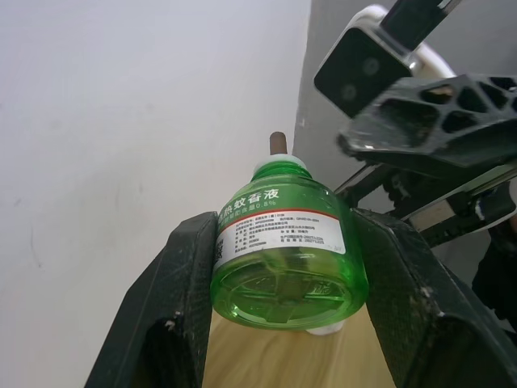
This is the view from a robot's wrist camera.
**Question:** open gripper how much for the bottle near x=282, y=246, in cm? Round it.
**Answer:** 4 centimetres

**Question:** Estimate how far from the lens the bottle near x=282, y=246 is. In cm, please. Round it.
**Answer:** 7 centimetres

